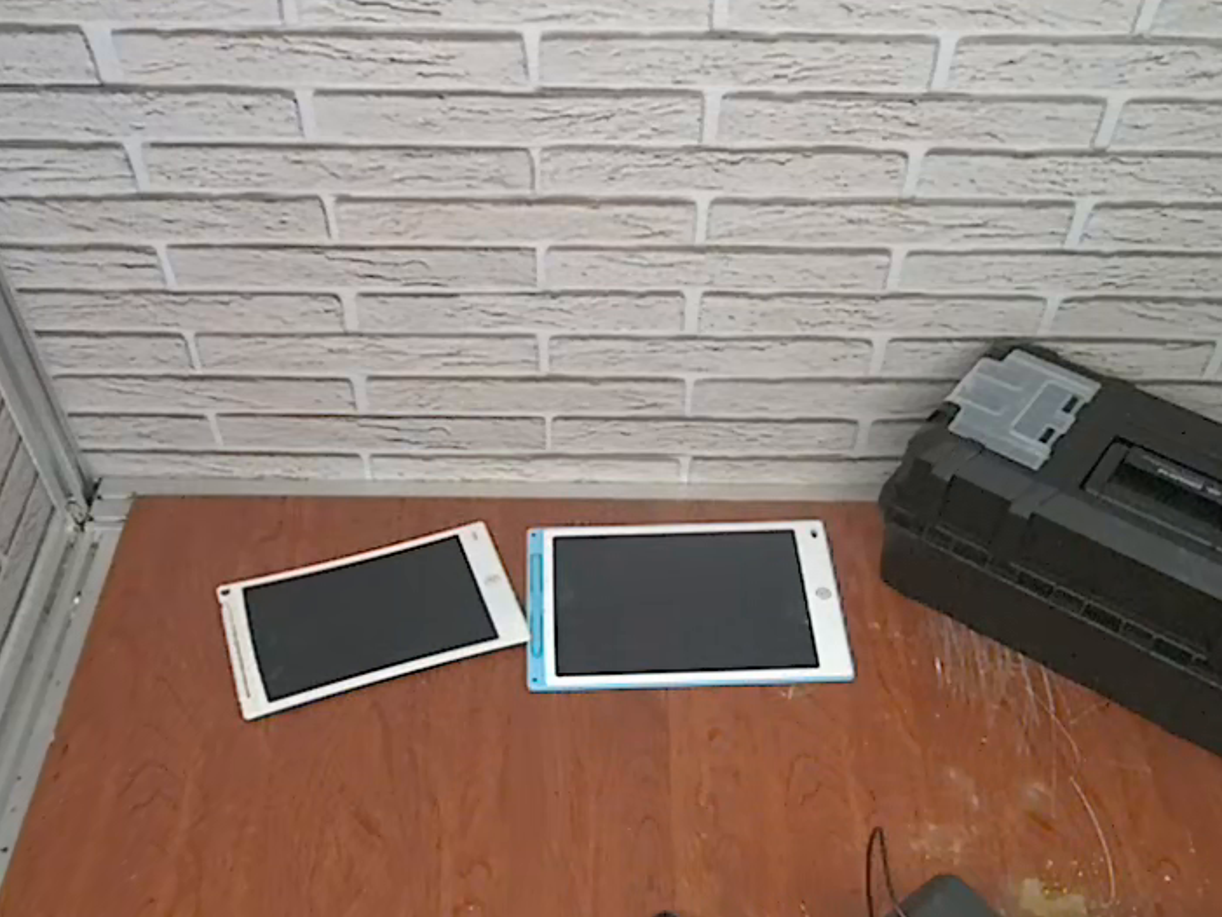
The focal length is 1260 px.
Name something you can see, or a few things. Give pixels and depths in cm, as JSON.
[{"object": "blue-edged drawing tablet", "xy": [607, 605], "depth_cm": 113.8}]
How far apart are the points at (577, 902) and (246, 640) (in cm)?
38.1
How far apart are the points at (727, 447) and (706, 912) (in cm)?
47.4
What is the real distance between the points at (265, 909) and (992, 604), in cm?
62.0
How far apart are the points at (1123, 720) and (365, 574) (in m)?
0.68
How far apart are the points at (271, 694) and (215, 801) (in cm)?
10.1
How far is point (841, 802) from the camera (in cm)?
102.2
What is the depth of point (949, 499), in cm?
103.6
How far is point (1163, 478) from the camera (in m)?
1.00
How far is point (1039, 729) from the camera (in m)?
1.06
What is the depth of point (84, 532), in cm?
122.5
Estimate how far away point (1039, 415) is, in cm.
104.9
